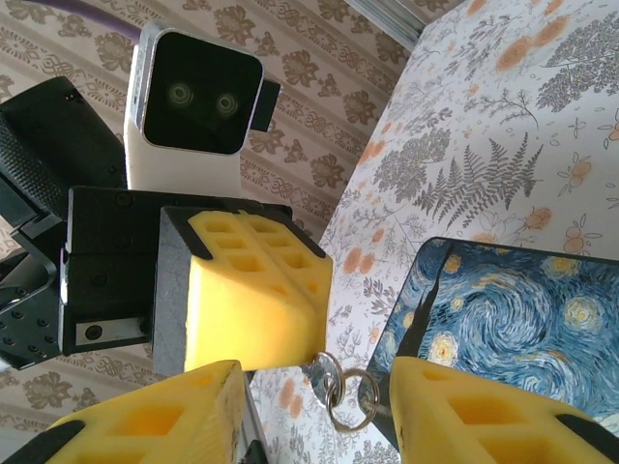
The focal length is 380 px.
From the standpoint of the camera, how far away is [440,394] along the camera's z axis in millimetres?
71

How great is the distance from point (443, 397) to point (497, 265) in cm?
15.5

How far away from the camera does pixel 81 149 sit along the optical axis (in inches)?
7.51

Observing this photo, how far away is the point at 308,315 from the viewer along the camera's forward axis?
3.94 inches

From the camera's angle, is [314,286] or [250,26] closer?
[314,286]

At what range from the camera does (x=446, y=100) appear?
0.49 meters

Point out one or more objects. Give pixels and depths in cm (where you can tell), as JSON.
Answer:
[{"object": "thin wire key ring", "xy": [350, 405]}, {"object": "small metal key", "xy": [321, 369], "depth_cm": 10.0}]

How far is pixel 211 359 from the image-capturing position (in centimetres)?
10.4

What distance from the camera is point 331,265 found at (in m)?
0.13

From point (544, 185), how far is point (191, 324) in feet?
0.96

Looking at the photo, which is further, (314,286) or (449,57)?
(449,57)

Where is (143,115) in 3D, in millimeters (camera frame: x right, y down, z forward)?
(-61, -42, 135)

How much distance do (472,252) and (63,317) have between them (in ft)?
0.68

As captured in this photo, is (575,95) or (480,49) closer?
(575,95)

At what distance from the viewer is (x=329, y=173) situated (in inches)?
29.21

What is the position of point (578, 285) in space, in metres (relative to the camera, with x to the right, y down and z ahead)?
(0.115, 0.023, 0.162)

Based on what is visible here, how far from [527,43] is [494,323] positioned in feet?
1.12

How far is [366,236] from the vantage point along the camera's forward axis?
51.6cm
